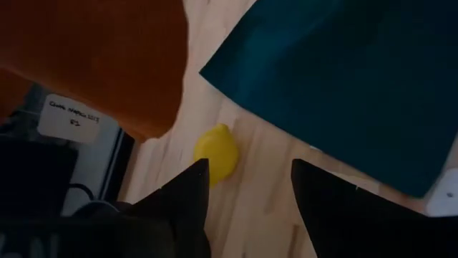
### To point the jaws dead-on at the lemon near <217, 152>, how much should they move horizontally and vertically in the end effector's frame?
Left 2.3 centimetres, down 3.6 centimetres

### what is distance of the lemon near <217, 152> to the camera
21.6 centimetres

